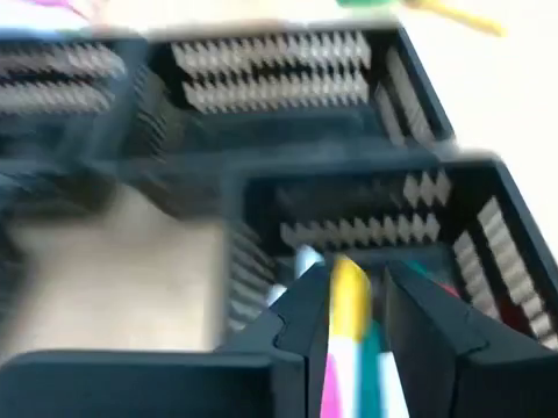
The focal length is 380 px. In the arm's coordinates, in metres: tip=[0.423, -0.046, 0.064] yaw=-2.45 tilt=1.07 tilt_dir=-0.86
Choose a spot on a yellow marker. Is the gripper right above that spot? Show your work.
Yellow marker: pixel (348, 285)
Spot straight below the gripper: (348, 340)
Offset right in the image ~ 0.001 m
Offset up in the image ~ 0.024 m
Image right, in the arm's axes = (cos(yaw), sin(yaw)) = (cos(-2.45), sin(-2.45)) = (-0.770, -0.638)
Image up, in the arm's axes = (-sin(yaw), cos(yaw)) = (0.638, -0.770)
Move = offset right * image right + offset up * image up = 0.001 * (-0.770, -0.638) + 0.024 * (0.638, -0.770) = (0.015, -0.019) m
Goal = tip + move = (0.423, -0.046) + (0.015, -0.019) = (0.438, -0.065) m
Distance to move = sqrt(0.015**2 + (-0.019)**2) = 0.024 m
Lined up (within 0.02 m)? 0.024 >= 0.02, so no
